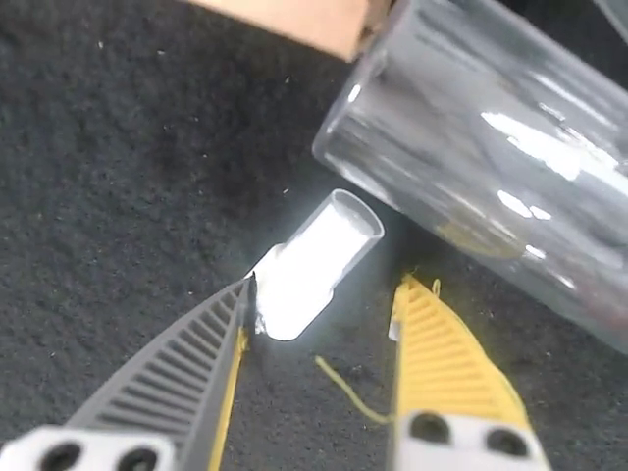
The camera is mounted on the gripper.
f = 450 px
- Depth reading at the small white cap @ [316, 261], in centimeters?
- Close to 12.3 centimeters.
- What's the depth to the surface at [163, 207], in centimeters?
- It's roughly 15.0 centimeters from the lens.
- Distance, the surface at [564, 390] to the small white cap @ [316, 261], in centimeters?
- Estimated: 8.9 centimeters.
